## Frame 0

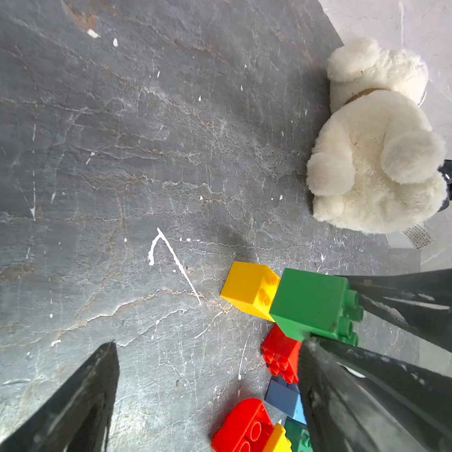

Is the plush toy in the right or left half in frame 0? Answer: Right
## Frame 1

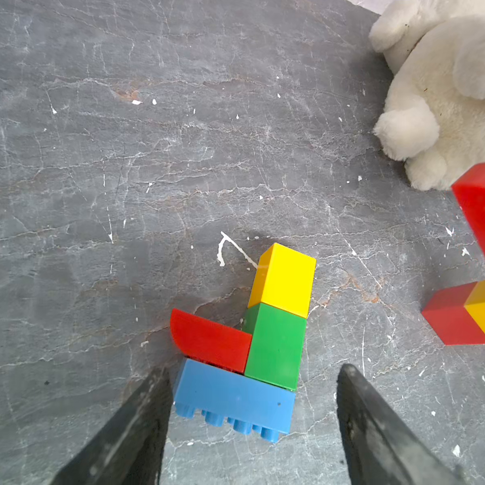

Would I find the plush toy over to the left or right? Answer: Right
